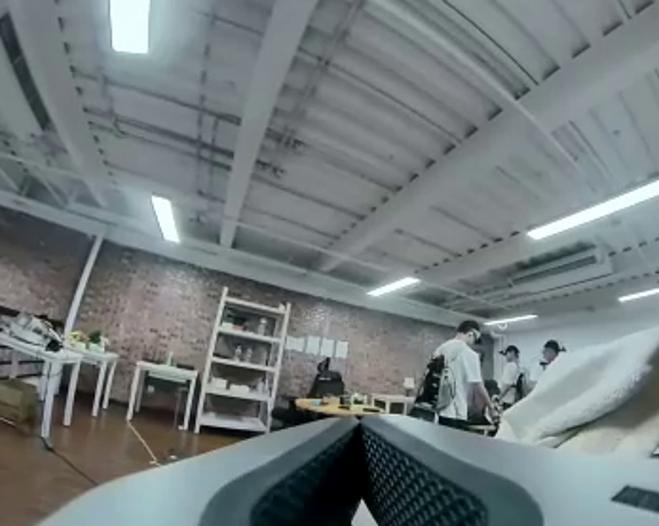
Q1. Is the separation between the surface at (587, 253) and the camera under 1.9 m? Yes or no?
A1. No

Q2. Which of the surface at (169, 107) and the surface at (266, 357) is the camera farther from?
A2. The surface at (266, 357)

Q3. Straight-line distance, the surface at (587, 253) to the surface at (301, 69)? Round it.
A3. 4.0 m

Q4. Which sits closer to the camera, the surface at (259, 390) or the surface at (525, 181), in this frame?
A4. The surface at (525, 181)

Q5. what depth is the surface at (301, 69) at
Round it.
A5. 1.8 m

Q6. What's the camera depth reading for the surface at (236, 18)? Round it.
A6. 1.5 m

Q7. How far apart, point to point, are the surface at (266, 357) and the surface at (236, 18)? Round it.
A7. 4.3 m

